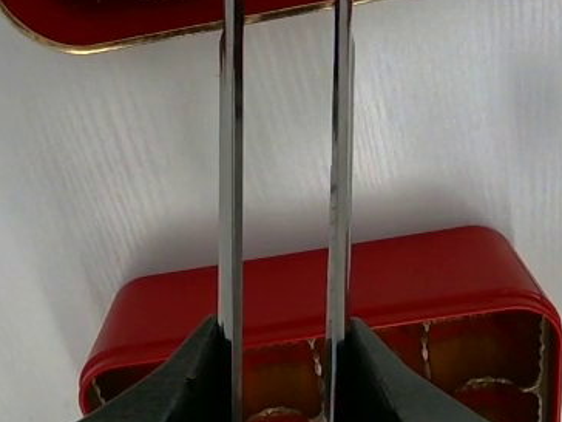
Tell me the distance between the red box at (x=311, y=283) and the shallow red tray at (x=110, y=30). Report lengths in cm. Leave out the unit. 11.7
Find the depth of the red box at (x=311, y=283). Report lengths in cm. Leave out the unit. 23.8
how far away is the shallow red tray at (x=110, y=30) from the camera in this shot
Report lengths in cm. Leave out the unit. 21.2
